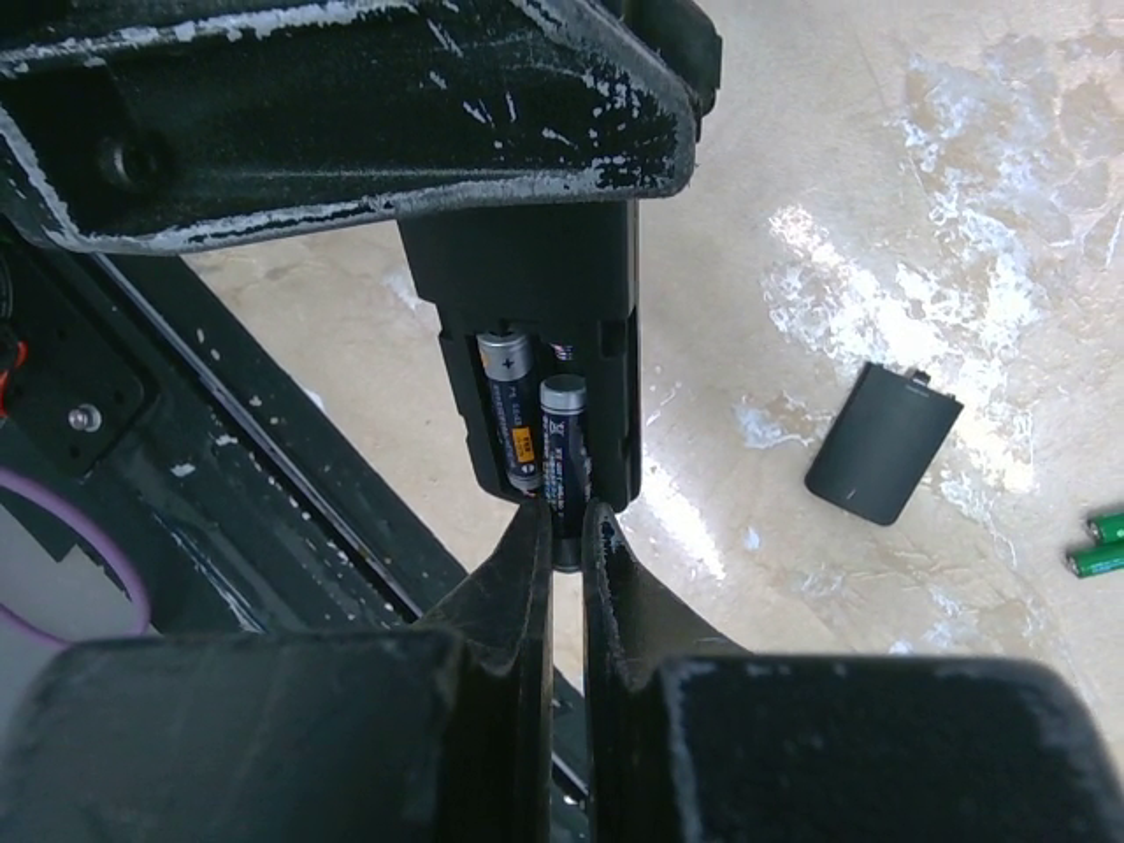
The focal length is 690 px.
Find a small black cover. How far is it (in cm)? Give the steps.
Pixel: (887, 434)
Edges: (847, 508), (921, 373)
Span in the image = sqrt((921 - 847)^2 + (508 - 373)^2) = 154 px
Physical span ≈ 5.8 cm
Depth = focal length * physical span / span in the image = 690 * 5.8 / 154 = 26.0 cm
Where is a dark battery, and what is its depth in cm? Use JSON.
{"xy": [504, 355], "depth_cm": 12.3}
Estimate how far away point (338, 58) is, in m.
0.081
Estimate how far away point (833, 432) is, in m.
0.270
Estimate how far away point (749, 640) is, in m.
0.295
